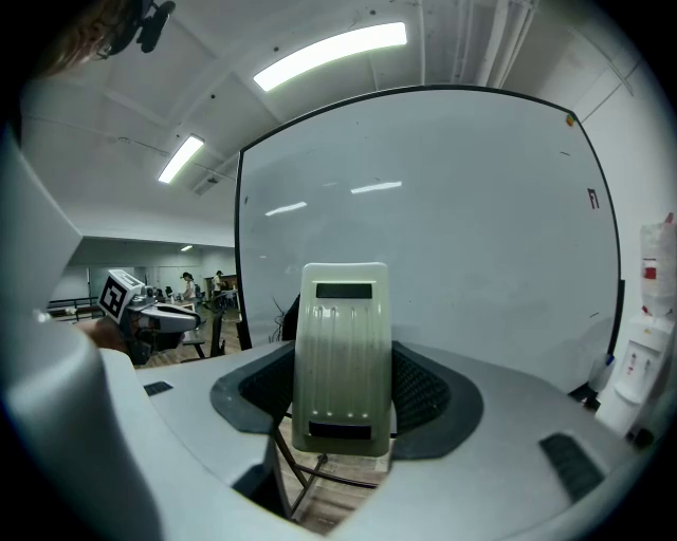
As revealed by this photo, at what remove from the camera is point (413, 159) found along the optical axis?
28.7 centimetres

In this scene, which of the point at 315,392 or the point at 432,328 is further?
the point at 432,328

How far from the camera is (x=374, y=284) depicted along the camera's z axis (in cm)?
9.3

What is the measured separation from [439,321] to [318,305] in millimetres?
295

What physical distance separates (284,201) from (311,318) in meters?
0.379

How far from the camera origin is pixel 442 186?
0.891 ft

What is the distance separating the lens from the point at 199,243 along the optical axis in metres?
3.334

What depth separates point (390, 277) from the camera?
1.012 feet

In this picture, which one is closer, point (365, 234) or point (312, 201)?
point (365, 234)

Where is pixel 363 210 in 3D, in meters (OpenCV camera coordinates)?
(0.049, -0.118, 0.323)

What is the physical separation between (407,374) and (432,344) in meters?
0.289

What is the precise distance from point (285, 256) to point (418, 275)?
307 mm

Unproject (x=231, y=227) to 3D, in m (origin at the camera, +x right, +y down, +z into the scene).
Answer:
(-3.133, -1.122, 3.999)

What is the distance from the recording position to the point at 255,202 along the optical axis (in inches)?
16.37

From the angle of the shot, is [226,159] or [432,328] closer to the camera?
[432,328]

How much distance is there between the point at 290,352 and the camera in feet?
0.260

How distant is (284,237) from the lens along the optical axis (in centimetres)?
38.5
